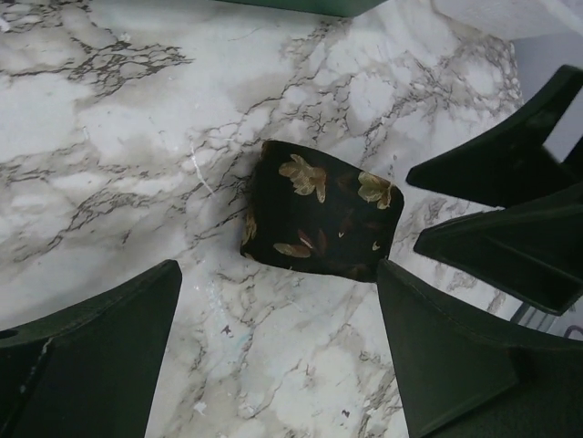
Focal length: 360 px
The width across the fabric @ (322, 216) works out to 93 mm.
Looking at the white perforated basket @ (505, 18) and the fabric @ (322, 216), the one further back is the white perforated basket.
